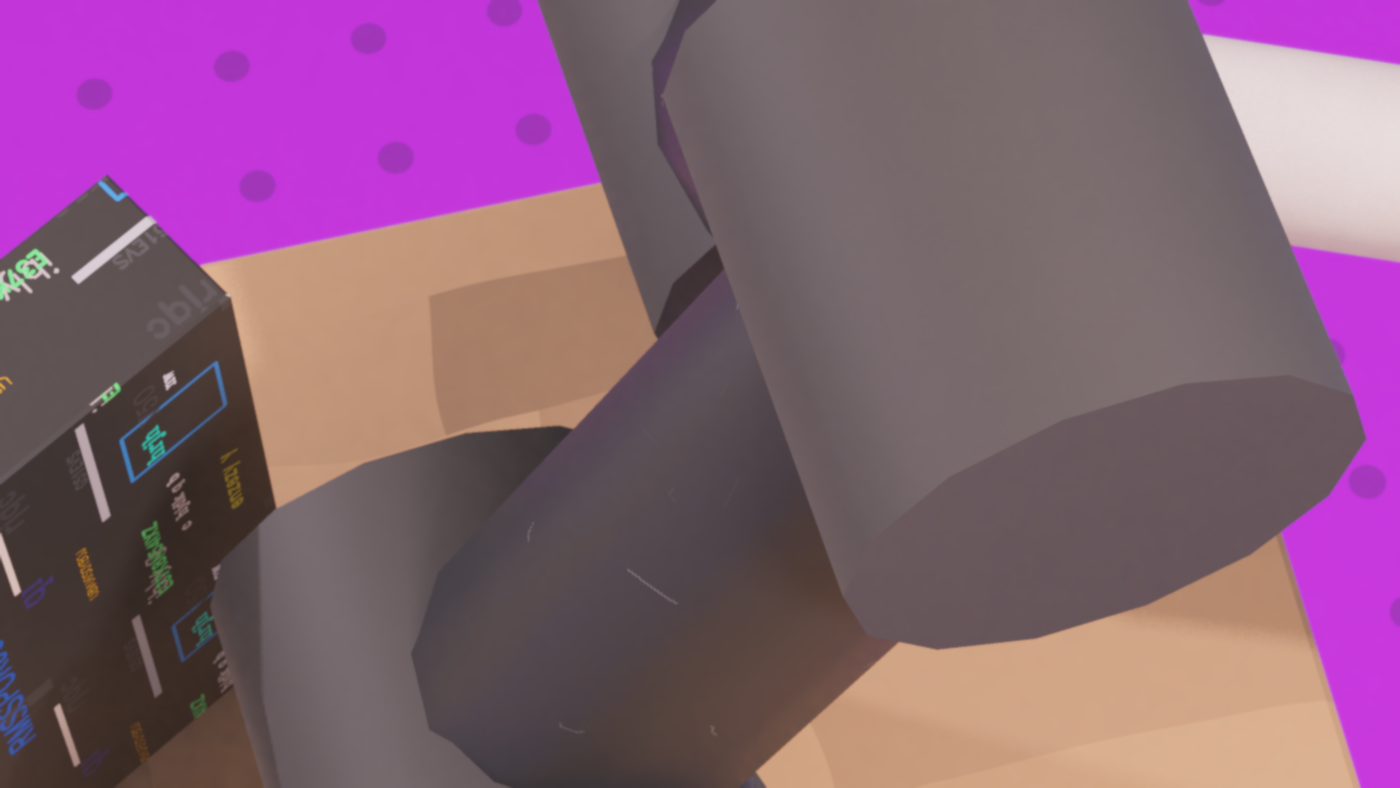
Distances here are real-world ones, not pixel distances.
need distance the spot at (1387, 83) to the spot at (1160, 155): about 21.9 cm
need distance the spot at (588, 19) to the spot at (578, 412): about 15.2 cm
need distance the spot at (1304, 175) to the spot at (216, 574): about 24.7 cm
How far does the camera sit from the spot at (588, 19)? about 98.3 cm
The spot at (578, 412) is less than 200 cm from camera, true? yes
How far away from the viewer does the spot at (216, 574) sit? about 102.9 cm
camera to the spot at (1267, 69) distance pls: about 98.6 cm
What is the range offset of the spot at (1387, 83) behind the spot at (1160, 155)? about 20.7 cm
